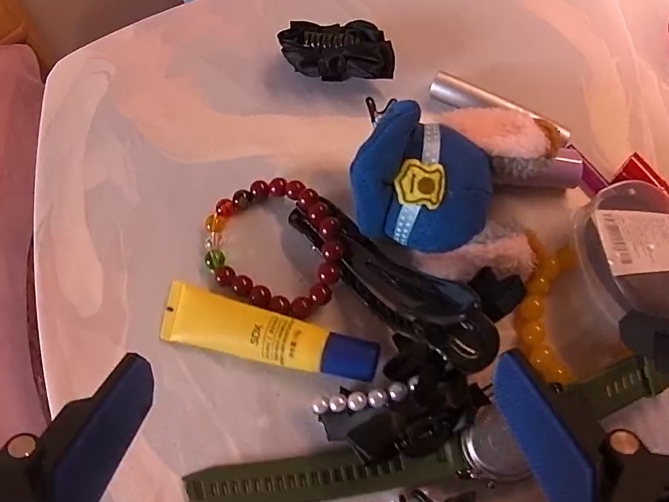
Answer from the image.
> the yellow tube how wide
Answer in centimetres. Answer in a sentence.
The estimated width of the yellow tube is 2.2 cm.
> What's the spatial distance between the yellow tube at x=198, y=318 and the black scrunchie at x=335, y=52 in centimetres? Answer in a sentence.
In the real scene, the yellow tube at x=198, y=318 and the black scrunchie at x=335, y=52 are separated by 15.9 cm, point to point.
